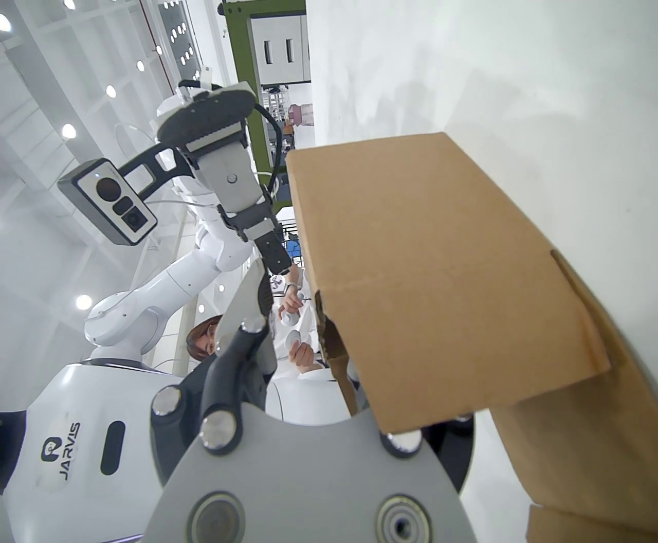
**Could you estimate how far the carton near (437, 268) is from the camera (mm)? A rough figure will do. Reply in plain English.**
It's 69 mm away.

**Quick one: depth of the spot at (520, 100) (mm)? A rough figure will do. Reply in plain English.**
Roughly 74 mm from the viewpoint.

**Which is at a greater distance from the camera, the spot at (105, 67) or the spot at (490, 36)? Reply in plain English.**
I'd go with the spot at (105, 67).

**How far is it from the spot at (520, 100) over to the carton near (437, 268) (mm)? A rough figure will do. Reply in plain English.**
It's about 63 mm.

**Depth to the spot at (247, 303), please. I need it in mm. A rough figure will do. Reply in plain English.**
Maybe 98 mm.

